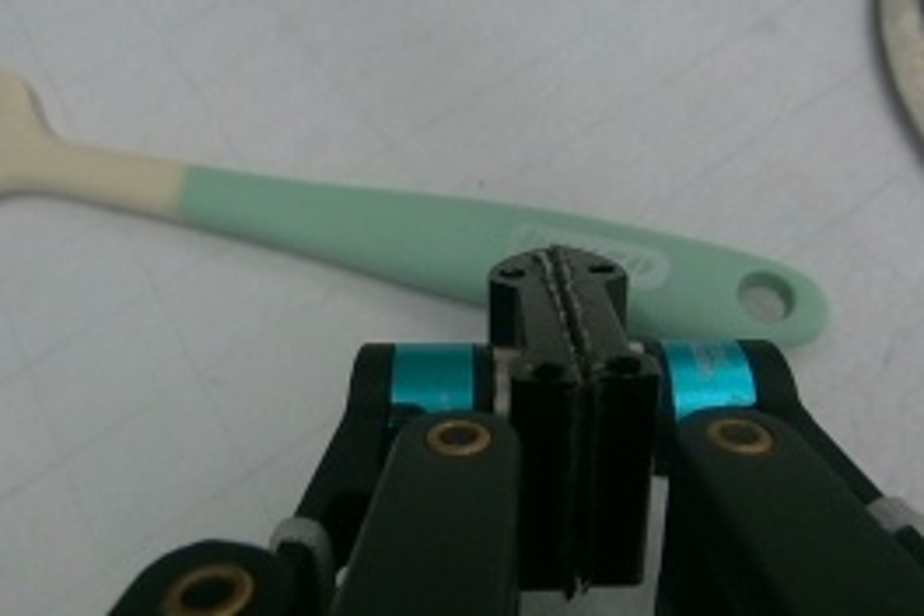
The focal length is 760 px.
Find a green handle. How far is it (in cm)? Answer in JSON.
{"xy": [428, 243], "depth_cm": 12.3}
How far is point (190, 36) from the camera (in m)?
0.160
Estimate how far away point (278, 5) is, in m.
0.161
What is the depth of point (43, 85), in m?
0.158
